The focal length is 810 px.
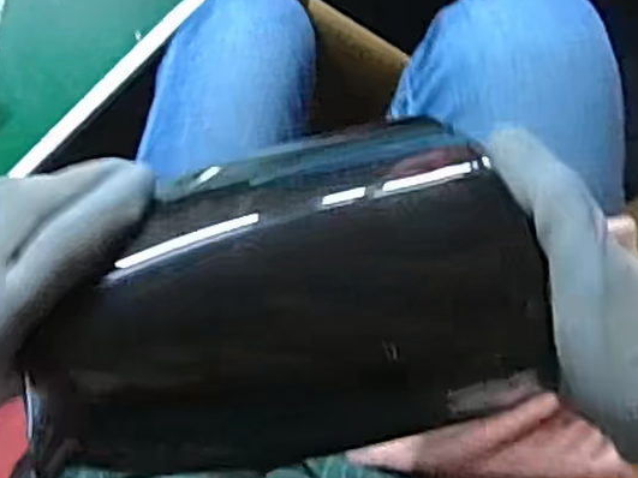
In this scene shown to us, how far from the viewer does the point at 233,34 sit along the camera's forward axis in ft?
1.707

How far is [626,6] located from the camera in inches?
36.91

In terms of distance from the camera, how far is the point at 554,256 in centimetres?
32.1

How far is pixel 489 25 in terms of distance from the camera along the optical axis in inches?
19.67

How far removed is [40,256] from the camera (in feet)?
0.870

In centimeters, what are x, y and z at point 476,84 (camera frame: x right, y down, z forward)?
(8.2, -8.9, 49.6)

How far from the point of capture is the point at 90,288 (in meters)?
0.278

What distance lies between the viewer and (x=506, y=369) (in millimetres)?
355

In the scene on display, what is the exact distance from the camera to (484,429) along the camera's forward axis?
0.506 metres

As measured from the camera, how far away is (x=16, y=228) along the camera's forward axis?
10.60 inches
